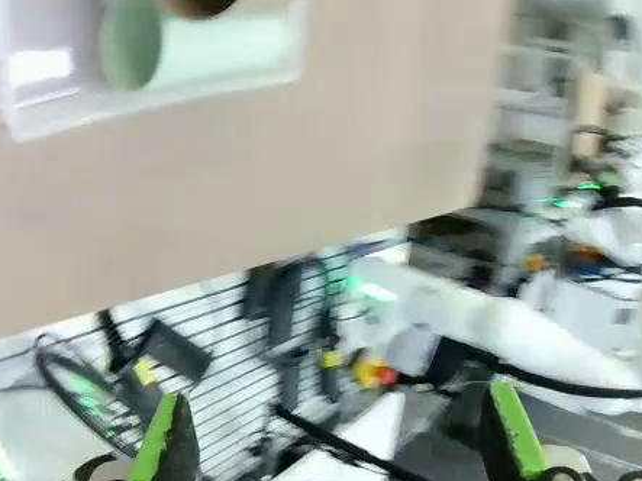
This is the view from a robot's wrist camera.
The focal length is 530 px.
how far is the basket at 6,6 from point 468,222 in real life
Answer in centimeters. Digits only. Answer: 275.8
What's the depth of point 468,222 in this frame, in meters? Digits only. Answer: 2.866
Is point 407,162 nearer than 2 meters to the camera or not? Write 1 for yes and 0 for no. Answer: 1
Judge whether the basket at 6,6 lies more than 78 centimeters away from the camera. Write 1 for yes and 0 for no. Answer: 0
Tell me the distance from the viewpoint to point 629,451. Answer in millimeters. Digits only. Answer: 3656
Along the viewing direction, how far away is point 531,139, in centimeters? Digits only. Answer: 304.4
